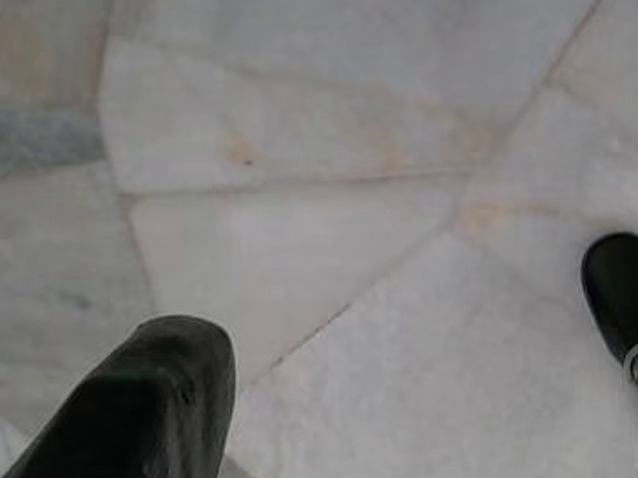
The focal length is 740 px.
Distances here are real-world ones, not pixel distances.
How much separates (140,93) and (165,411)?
0.672 metres

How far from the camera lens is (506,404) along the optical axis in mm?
628

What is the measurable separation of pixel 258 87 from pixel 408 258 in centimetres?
20.3

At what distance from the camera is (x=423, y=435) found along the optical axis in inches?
25.69

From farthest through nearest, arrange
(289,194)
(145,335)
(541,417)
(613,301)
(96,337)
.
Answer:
(96,337) > (289,194) > (541,417) > (613,301) > (145,335)

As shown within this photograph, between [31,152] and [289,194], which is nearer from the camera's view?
[289,194]

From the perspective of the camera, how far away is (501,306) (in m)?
0.624

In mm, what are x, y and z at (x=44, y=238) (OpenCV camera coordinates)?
(-271, 1, 764)

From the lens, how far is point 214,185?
2.289 feet

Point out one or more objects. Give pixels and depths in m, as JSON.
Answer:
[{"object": "marble floor", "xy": [350, 98], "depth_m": 0.652}]

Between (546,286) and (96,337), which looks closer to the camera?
(546,286)

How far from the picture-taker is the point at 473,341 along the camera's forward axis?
2.078 ft

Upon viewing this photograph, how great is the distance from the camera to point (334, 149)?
66.0 cm

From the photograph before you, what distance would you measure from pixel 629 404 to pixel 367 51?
0.379 meters

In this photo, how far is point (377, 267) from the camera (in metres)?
0.656

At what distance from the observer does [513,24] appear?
608 mm

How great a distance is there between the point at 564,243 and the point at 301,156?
24.3 cm

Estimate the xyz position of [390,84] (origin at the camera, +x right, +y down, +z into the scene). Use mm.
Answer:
(63, -132, 640)
